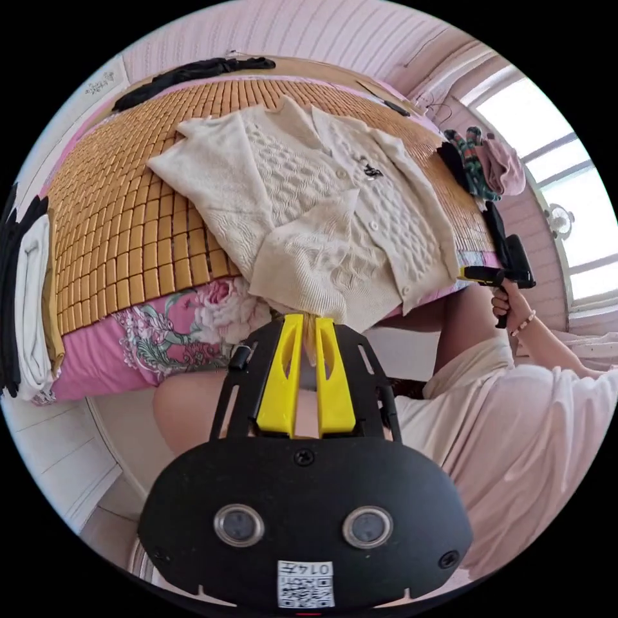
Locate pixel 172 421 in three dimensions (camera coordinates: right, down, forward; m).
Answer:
(-0.172, 0.131, 0.161)

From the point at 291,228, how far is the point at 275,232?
25 mm

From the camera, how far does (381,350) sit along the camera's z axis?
92.1cm

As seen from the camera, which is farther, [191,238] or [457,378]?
[457,378]

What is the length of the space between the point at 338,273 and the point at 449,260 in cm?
29.6

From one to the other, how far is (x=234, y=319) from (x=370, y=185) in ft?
1.14

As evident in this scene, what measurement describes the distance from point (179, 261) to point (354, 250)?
9.93 inches

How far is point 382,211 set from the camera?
29.2 cm

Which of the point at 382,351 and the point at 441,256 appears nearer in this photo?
the point at 441,256

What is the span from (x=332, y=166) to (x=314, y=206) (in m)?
0.12

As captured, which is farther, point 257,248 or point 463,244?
point 463,244

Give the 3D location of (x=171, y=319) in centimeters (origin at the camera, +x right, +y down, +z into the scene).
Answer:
(-18.0, 0.5, 19.2)

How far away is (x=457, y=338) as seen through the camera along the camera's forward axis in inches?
14.36

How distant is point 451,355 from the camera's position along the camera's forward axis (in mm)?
359

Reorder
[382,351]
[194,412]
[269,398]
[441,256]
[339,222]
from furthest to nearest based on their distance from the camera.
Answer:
[382,351] → [441,256] → [339,222] → [194,412] → [269,398]

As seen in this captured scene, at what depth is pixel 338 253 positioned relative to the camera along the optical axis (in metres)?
0.25

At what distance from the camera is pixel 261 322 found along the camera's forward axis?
227mm

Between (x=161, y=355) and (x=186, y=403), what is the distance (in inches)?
2.84

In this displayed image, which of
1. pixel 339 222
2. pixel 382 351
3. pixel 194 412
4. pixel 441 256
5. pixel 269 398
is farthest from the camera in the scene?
pixel 382 351

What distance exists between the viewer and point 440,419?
0.610 feet

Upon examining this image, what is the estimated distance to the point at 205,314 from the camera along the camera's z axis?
20.5 centimetres

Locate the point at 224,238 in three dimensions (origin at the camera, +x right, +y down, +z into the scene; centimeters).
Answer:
(-11.0, -9.8, 20.3)

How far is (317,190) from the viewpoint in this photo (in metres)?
0.25
